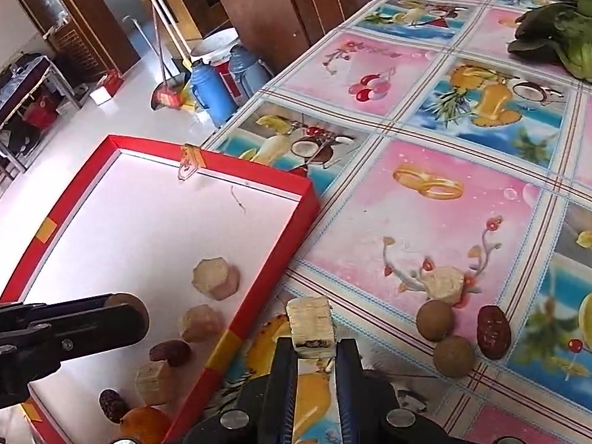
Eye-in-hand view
**Question:** Someone sharing the camera's viewpoint is told to glance toward the red date. With 12 o'clock straight ahead, should they glance nearer 3 o'clock or 9 o'clock?
**Answer:** 3 o'clock

**Question:** In a camera coordinate system whose z axis points into the scene, would the bok choy sit at a lower z than the pale chunk?
**Answer:** no

**Question:** Seen from the camera, in which direction would pushing the pale chunk sideways never bring it nearer to the bok choy: left or right?
**Answer:** left

**Question:** To push the red date aside, should the gripper travel along the right or left part of the frame?
**Answer:** right

**Question:** If this shot were displayed mirrored, like a selfie preview, is the pale chunk on the right or left of the bok choy?
**Answer:** right

**Question:** If the screen darkens row by row starting at the top, which of the red date or the bok choy goes dark first?
**Answer:** the bok choy

